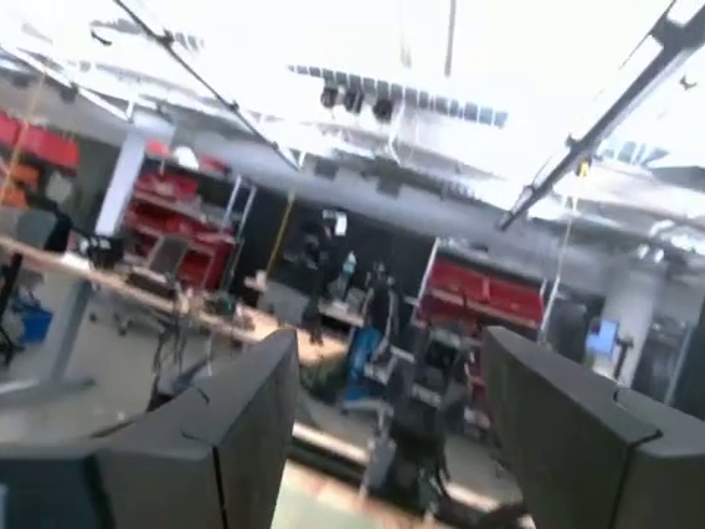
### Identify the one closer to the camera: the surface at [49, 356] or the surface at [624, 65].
surface at [624, 65]

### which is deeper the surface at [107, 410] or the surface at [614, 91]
surface at [107, 410]

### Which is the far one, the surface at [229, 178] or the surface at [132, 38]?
surface at [229, 178]

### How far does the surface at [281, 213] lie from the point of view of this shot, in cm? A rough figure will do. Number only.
494

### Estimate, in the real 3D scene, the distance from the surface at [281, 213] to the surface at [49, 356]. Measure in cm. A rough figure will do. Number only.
260

